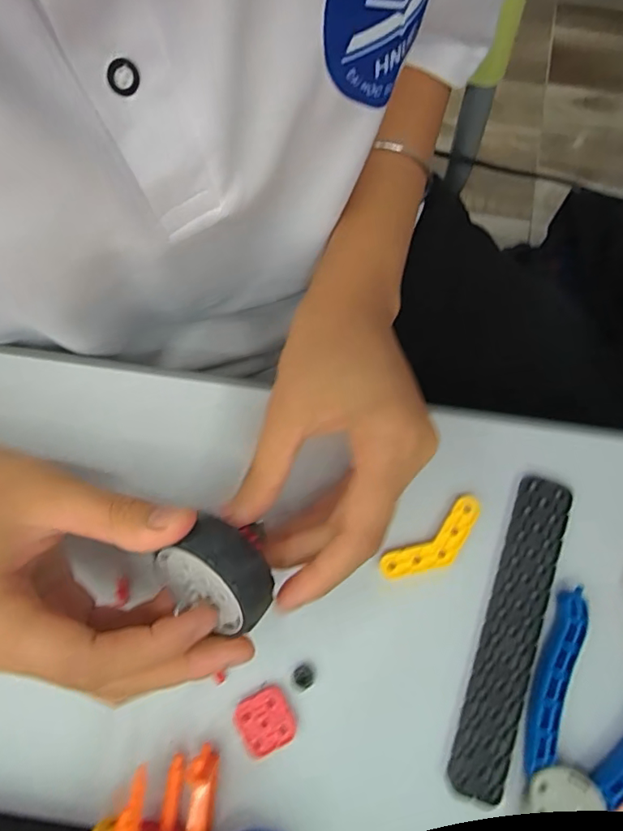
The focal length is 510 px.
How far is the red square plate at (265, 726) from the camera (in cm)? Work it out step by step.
Endpoints: (252, 692), (280, 749)
True size ≈ 3.0 cm
Apparent size = √((280 - 252)² + (749 - 692)²) = 64 px
Depth = focal length · true size / apparent size = 510 · 3.0 / 64 = 23.9 cm
